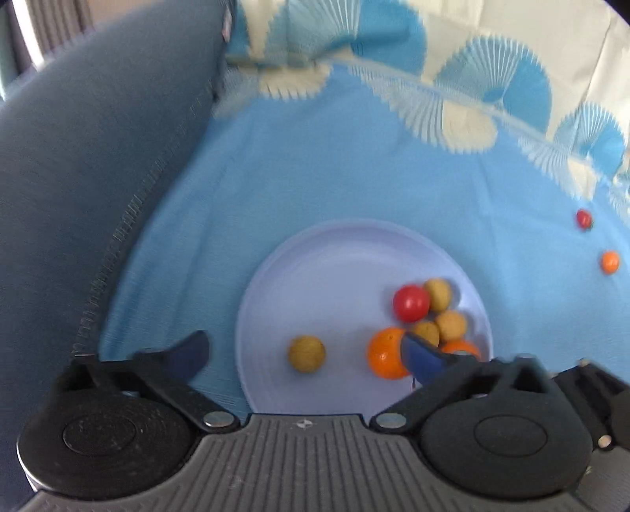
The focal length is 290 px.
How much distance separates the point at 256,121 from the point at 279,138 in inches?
1.63

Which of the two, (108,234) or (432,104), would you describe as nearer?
(108,234)

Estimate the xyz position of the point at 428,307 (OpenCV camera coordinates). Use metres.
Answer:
(0.091, 0.033, 0.206)

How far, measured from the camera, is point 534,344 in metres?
0.22

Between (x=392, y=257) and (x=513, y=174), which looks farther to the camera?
(x=513, y=174)

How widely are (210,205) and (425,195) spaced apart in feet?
0.72

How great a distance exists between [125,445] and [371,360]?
6.28 inches

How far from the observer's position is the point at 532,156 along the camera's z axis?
363 millimetres

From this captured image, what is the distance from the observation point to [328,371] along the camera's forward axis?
0.19 metres

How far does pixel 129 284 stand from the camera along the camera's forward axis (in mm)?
203

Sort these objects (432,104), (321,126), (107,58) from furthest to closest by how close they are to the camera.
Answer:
(432,104) → (321,126) → (107,58)

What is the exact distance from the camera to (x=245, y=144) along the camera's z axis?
11.55 inches

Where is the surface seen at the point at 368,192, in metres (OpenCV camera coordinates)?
(0.061, -0.071, 0.283)

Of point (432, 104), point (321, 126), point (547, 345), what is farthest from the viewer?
point (432, 104)

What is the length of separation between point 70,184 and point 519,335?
385mm

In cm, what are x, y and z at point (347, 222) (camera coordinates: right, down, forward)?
(3.2, -3.3, 23.2)

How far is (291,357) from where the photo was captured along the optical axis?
18.2 centimetres

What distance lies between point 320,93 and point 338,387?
348mm

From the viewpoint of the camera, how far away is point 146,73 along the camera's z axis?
0.643 ft

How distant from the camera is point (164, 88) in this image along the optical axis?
22.1cm

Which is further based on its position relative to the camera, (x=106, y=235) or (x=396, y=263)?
(x=396, y=263)

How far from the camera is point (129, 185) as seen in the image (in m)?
0.20

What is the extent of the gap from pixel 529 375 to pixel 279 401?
0.15 m
